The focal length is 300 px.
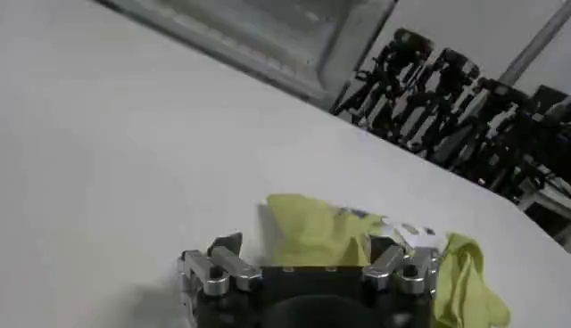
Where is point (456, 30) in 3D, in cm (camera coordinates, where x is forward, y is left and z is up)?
(157.4, -91.6, 73.9)

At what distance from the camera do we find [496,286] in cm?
37.2

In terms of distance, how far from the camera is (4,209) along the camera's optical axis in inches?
6.75

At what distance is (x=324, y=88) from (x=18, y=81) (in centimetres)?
98.0

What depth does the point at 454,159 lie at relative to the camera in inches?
55.51

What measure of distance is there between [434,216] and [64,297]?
1.545 ft

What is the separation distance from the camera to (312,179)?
377 millimetres

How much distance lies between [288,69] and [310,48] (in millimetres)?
287

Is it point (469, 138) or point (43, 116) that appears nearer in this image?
point (43, 116)

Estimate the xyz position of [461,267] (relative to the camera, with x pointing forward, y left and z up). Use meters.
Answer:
(0.319, -0.192, -0.109)

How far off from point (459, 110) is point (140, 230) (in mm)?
1680

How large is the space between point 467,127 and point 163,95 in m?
1.486

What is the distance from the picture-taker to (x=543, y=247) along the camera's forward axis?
60.1 cm

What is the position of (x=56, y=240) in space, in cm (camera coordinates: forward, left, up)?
(17.0, 13.4, -4.2)

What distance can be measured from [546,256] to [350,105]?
0.983 metres

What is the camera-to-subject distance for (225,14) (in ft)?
4.206

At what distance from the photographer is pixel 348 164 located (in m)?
0.474

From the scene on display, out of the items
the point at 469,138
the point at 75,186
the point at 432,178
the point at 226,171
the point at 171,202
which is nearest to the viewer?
the point at 75,186

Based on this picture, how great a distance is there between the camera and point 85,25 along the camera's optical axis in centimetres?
44.0

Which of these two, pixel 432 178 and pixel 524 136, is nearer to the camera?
pixel 432 178

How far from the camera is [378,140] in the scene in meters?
0.673

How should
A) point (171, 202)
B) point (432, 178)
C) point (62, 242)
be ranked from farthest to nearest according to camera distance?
point (432, 178), point (171, 202), point (62, 242)

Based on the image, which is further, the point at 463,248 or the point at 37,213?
the point at 463,248
